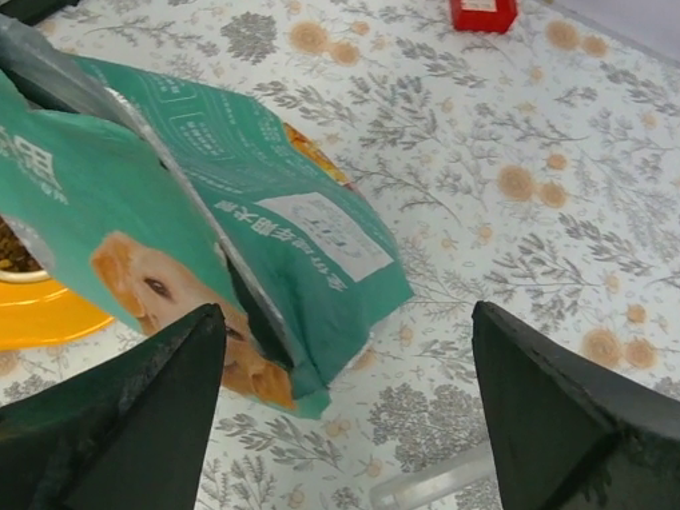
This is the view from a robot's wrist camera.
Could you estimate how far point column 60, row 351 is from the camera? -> 483 mm
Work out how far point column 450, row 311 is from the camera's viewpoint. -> 540 mm
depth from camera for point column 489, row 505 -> 496 mm
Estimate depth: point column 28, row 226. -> 275 mm
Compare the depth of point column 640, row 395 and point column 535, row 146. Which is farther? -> point column 535, row 146
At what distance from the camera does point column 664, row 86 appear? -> 652 mm
